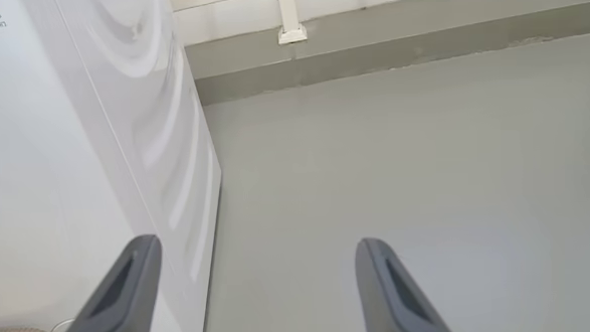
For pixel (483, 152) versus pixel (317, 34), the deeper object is pixel (317, 34).
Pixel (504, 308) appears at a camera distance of 588 mm.
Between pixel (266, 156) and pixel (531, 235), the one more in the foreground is pixel (531, 235).
